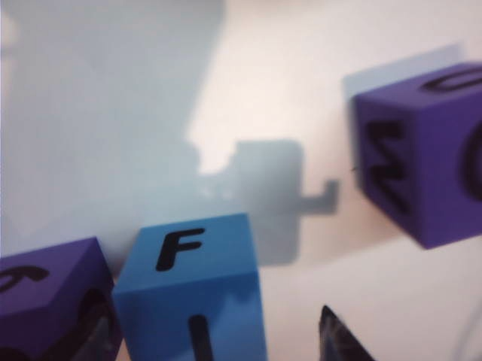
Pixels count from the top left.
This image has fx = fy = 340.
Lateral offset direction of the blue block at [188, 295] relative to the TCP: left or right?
left

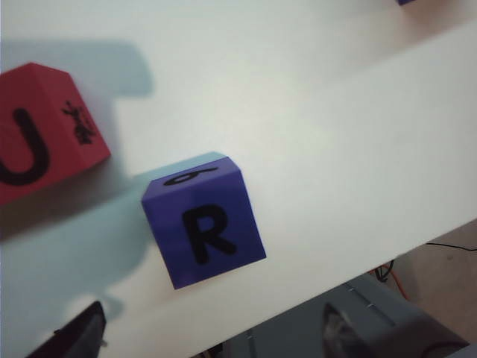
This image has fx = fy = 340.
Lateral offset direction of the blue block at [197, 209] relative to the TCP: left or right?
left

